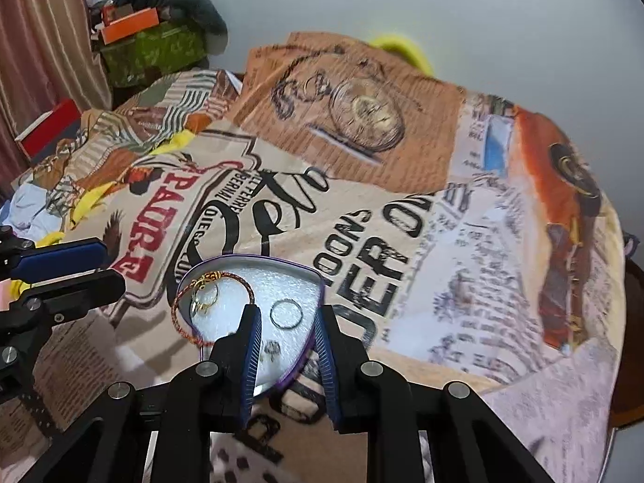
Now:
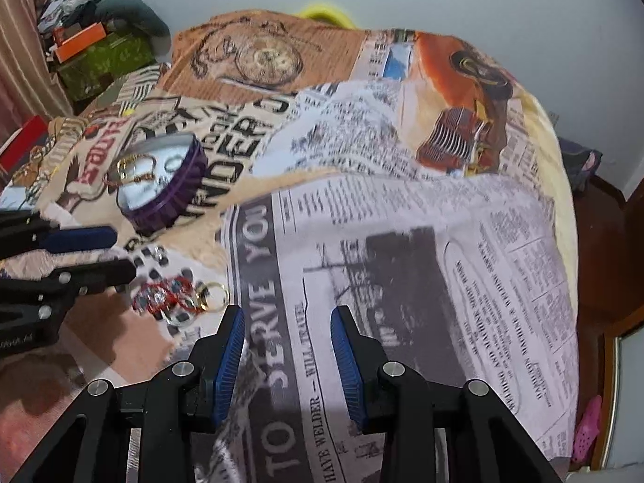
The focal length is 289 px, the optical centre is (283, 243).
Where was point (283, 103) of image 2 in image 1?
[417, 221]
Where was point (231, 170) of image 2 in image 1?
[360, 330]
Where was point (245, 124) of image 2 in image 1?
[376, 250]
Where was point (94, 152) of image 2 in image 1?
[144, 226]
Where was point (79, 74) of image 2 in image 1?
[123, 60]
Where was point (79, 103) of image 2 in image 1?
[119, 90]
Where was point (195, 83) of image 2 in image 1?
[276, 125]
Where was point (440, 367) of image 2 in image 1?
out of view
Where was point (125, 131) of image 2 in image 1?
[191, 201]
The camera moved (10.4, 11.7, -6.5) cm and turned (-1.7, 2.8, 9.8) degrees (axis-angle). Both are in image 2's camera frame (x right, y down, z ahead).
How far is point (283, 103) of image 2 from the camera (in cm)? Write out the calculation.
Same point in image 1: (417, 221)
Lens distortion: too large to triangulate
Depth by eye ~ 31.1 cm
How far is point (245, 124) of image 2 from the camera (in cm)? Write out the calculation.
Same point in image 1: (376, 250)
Lens distortion: too large to triangulate
Depth by eye ~ 29.3 cm
